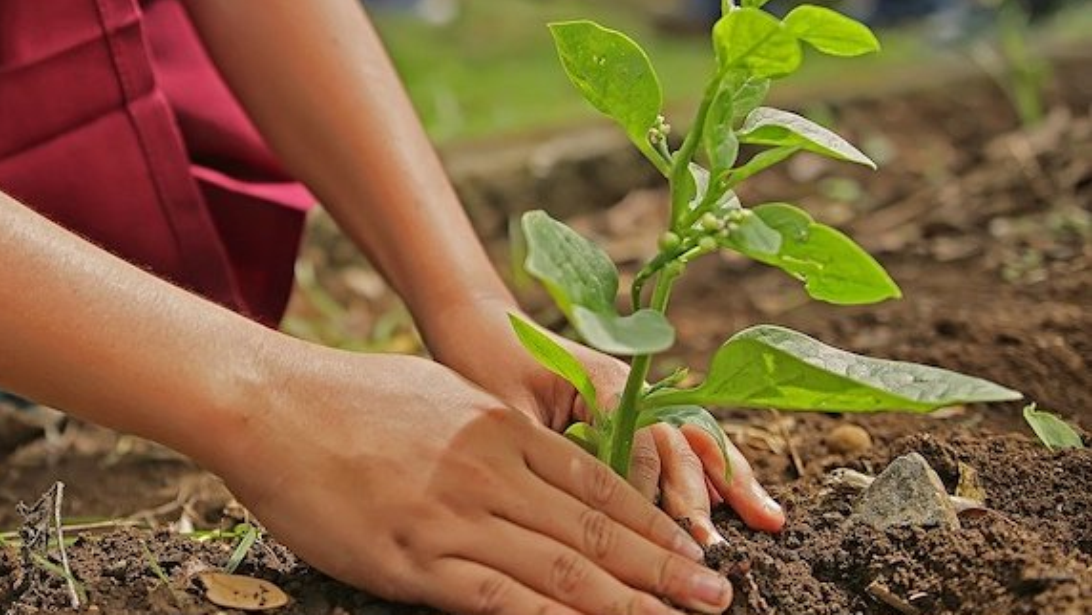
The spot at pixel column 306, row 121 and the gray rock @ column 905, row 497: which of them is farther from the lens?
The spot at pixel column 306, row 121.
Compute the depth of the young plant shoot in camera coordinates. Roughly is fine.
37 inches.
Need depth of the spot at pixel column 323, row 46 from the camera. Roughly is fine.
46 inches.
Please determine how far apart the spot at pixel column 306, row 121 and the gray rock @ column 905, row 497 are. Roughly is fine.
12 inches.
